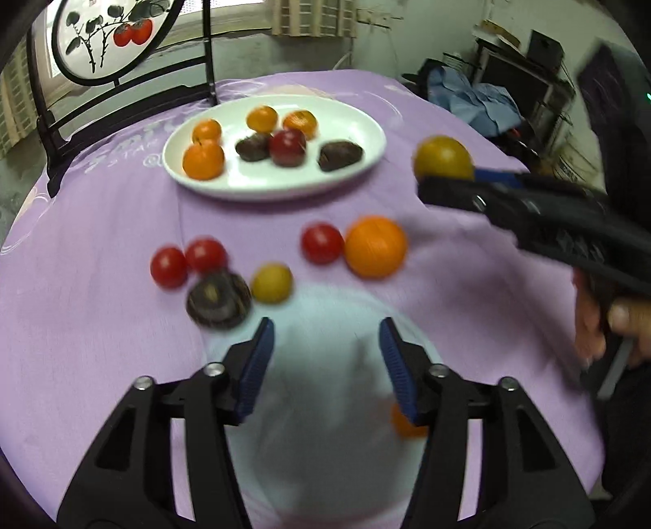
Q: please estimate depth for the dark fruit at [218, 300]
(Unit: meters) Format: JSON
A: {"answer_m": 0.139}
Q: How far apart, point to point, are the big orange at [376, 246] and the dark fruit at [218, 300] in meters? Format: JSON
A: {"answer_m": 0.102}
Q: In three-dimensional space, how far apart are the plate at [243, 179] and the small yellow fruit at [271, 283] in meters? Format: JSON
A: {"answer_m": 0.131}
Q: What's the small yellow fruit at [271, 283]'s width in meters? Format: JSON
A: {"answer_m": 0.027}
